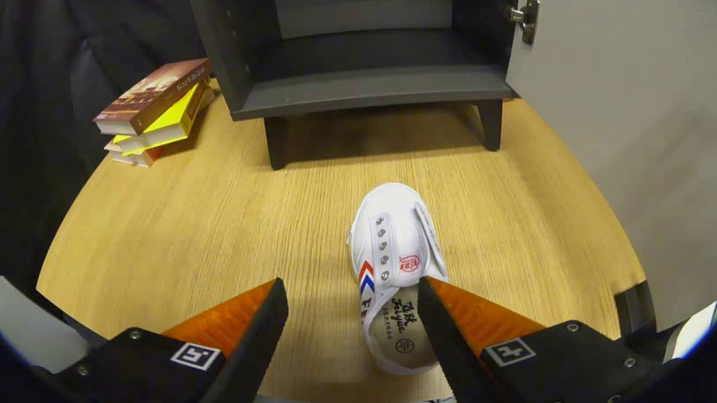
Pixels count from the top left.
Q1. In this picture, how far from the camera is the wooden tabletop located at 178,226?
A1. 36.4 cm

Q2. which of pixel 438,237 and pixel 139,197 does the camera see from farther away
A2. pixel 139,197

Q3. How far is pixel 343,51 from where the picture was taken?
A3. 42.7 cm

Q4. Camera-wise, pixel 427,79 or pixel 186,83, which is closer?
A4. pixel 427,79

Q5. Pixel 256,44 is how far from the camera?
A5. 36.8 cm

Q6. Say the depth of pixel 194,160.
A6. 45.7 cm

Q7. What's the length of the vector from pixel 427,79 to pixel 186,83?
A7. 46.2 cm

